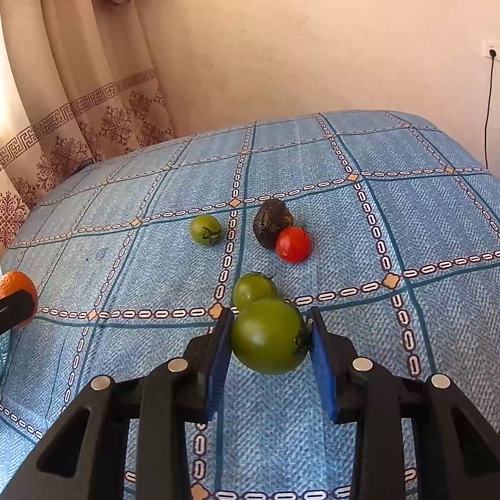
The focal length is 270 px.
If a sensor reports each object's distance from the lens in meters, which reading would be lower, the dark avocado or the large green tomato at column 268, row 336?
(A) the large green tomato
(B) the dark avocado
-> (A)
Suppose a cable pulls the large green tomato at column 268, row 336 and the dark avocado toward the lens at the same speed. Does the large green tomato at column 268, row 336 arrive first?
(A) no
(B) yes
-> (B)
